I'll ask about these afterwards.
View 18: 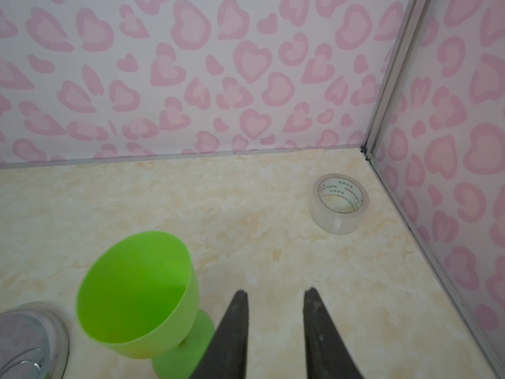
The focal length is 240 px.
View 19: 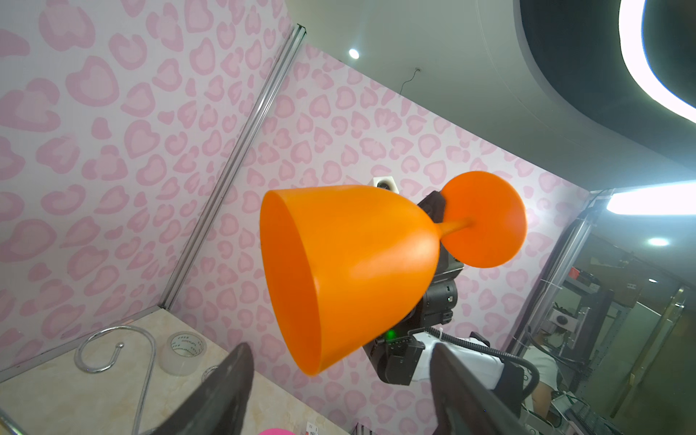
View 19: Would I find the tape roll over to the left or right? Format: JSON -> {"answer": "left"}
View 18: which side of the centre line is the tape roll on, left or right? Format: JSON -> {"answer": "right"}
